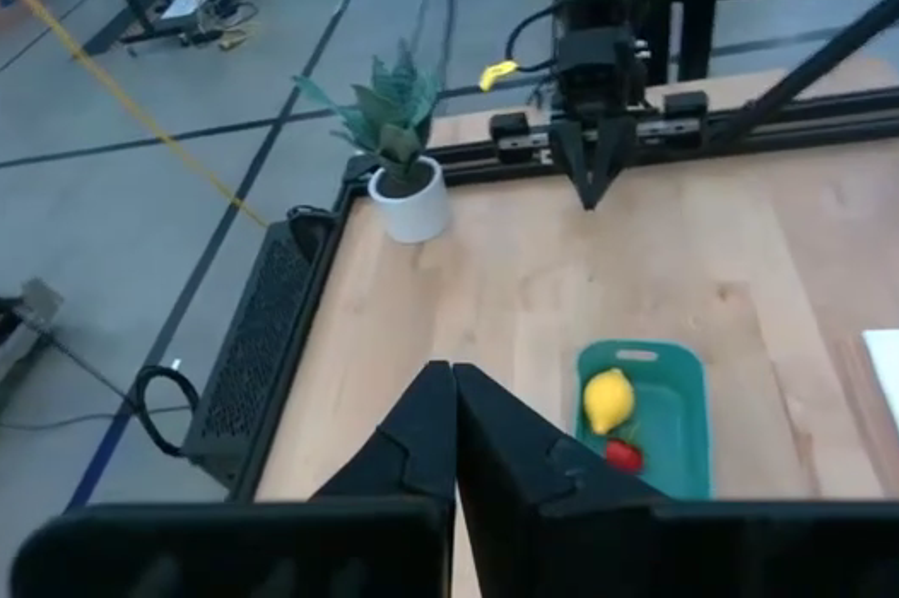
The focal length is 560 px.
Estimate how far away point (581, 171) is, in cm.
46.5
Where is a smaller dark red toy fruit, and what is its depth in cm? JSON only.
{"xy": [624, 453], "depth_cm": 45.4}
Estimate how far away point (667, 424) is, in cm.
48.6
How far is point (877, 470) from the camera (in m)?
0.421
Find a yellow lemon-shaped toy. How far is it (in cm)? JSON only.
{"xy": [609, 390], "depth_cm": 48.4}
